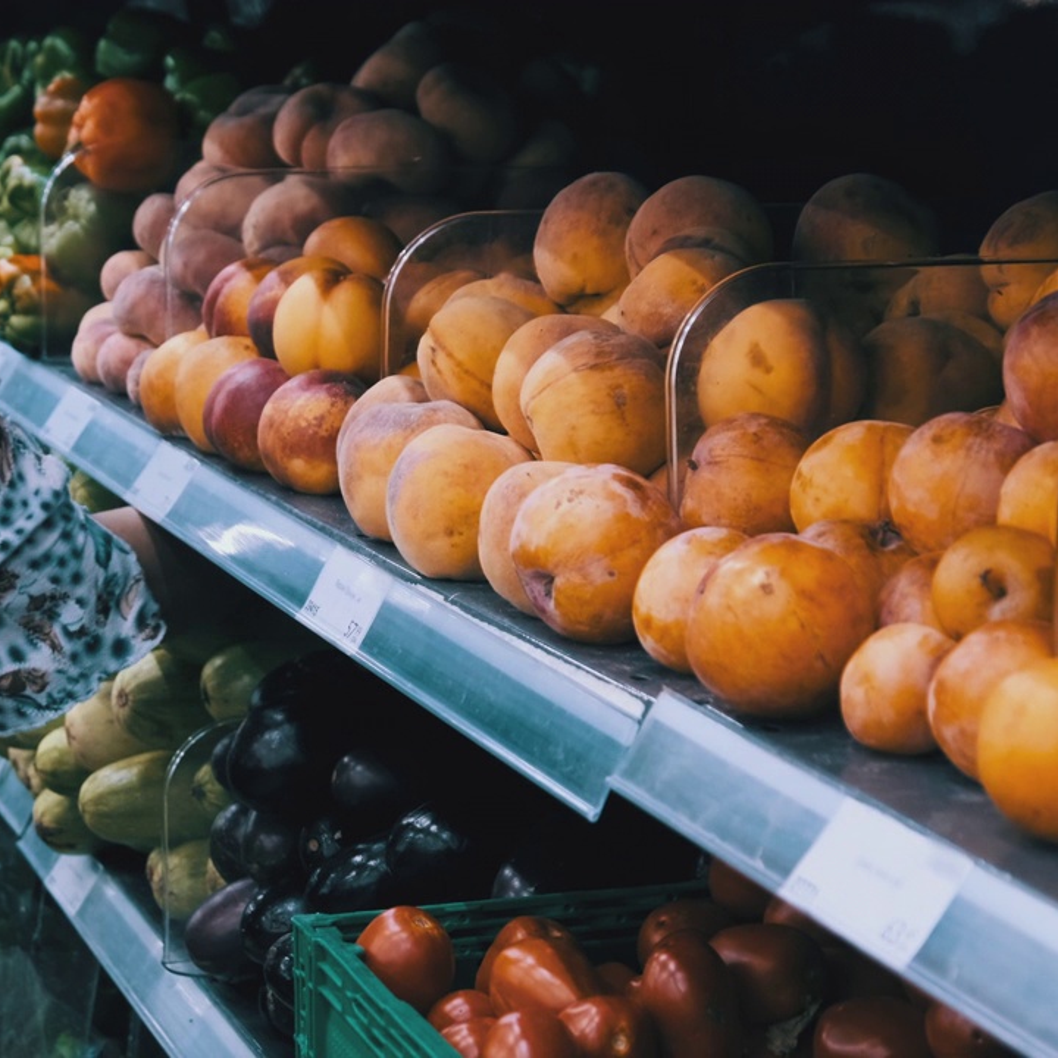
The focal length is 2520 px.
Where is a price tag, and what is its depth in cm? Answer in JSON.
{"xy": [877, 882], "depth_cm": 92.4}
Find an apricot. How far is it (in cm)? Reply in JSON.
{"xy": [778, 628], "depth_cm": 101.7}
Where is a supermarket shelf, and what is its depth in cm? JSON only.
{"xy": [321, 541], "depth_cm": 132.9}
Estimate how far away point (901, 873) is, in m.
0.920
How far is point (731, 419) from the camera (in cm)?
116.5
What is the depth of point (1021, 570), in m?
0.987
